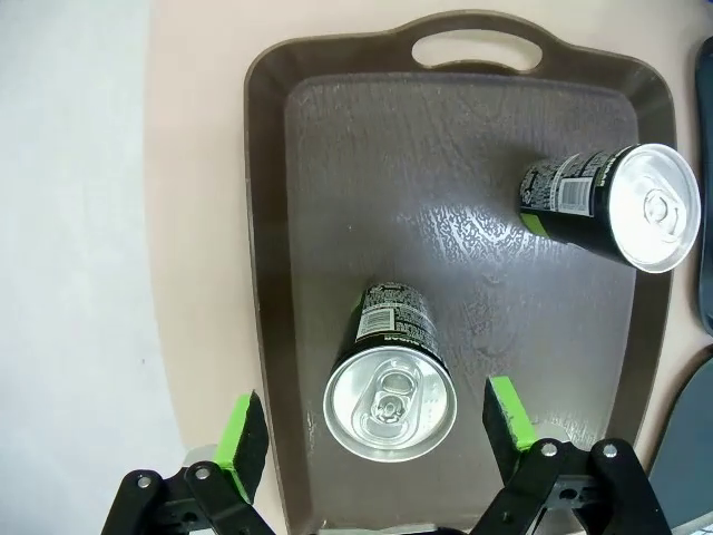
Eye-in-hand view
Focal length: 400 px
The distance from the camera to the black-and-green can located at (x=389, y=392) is 5.9 in.
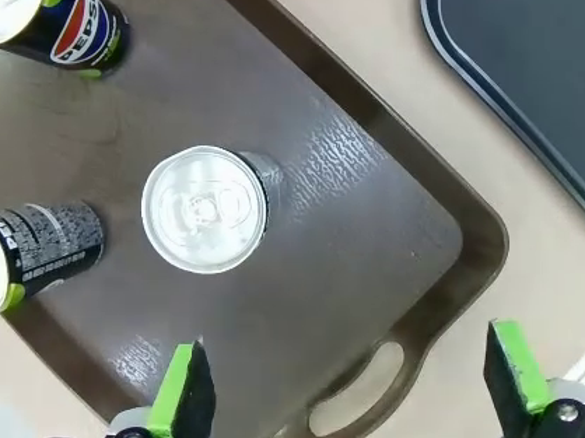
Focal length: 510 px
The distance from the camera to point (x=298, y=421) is 13.2 in.
